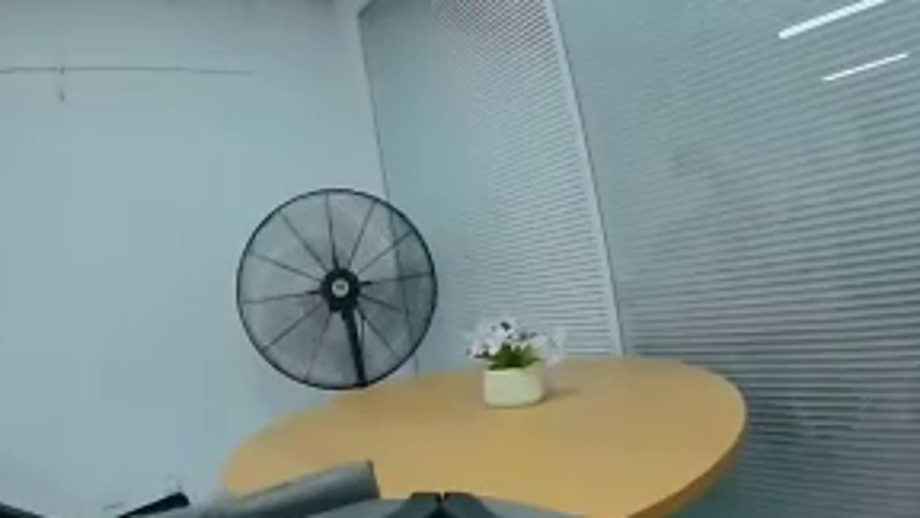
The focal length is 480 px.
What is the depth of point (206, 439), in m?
1.89
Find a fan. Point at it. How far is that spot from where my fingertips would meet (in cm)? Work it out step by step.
Where the fingertips would meet: at (409, 486), depth ≈ 10.7 cm
Fan: at (337, 276), depth ≈ 192.0 cm
Forward = object depth - fingertip depth = 192.0 - 10.7 = 181.3 cm
Right of the fingertips ≈ -40.8 cm
Down from the fingertips ≈ 1.5 cm
Distance = sqrt(forward^2 + right^2 + down^2) = sqrt(181.3^2 + (-40.8)^2 + 1.5^2) = 185.8 cm
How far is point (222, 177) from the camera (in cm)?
204.8
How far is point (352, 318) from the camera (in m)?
1.95
